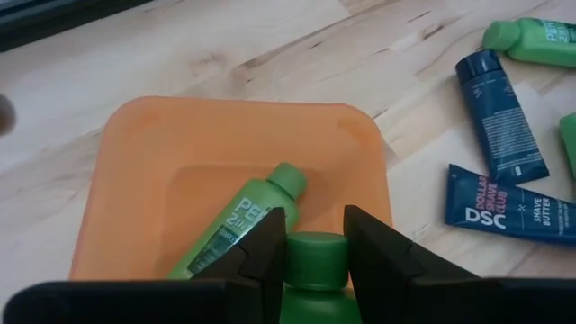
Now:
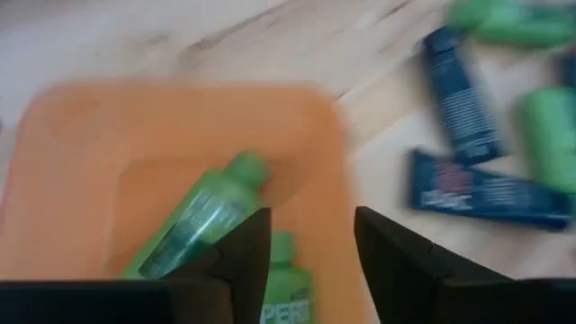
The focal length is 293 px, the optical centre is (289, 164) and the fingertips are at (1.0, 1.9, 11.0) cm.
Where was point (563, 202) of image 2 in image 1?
out of view
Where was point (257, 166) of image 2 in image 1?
[297, 178]
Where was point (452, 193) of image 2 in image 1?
[486, 212]
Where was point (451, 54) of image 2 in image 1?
[490, 75]
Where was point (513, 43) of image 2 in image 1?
[555, 65]
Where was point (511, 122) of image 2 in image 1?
[553, 144]
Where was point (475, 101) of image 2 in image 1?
[515, 121]
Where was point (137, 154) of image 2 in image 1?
[188, 161]
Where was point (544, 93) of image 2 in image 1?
out of view
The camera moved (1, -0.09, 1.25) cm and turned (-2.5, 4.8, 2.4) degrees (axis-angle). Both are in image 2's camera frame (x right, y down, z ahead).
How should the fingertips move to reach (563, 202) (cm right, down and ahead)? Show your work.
In image 1: out of view, so can't triangulate
Estimated depth ≈ 18.7 cm
Right of the camera ≈ 17.7 cm
Down from the camera ≈ 2.4 cm
From the fingertips = (right, down, depth) - fingertips = (17.7, 2.4, 18.7) - (1.0, 1.9, 11.0) = (16.7, 0.5, 7.7) cm
Between the fingers? no
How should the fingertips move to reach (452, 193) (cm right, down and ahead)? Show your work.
In image 1: (486, 212)
Lens distortion: small
Without the rotation = (486, 212) rotated by (2.5, -4.8, -2.4) degrees = (453, 190)
Disparity in y = 190 - 193 = -3 px, too small to triangulate
Estimated depth ≈ 18.8 cm
Right of the camera = (x - centre x) * depth / focal length = (452 - 289) * 18.8 / 293 = 10.5 cm
Down from the camera = (y - centre y) * depth / focal length = (193 - 164) * 18.8 / 293 = 1.9 cm
From the fingertips = (right, down, depth) - fingertips = (10.5, 1.9, 18.8) - (1.0, 1.9, 11.0) = (9.5, 0.0, 7.8) cm
Between the fingers? no
